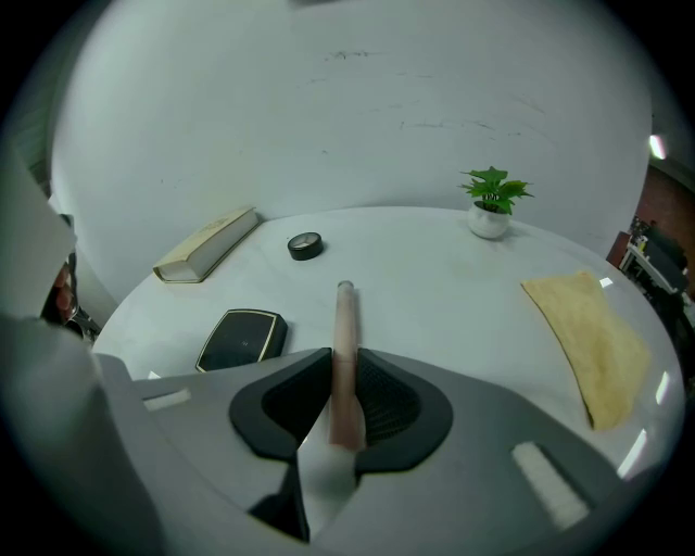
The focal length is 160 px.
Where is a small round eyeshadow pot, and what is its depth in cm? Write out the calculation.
Pixel: (305, 245)
Endpoints: (289, 251), (322, 240)
Apparent size = sqrt((322 - 289)^2 + (251 - 240)^2) = 35 px
Physical size ≈ 4.7 cm
Distance from the camera = focal length * physical size / apparent size = 160 * 4.7 / 35 = 21.5 cm
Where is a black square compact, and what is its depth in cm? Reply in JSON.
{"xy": [242, 338], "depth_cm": 11.1}
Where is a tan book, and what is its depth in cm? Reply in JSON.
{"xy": [206, 245], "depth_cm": 22.9}
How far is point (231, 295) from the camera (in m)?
0.183
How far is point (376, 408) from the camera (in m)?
0.077
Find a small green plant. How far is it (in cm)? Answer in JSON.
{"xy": [493, 202], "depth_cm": 15.3}
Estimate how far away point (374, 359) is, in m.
0.089
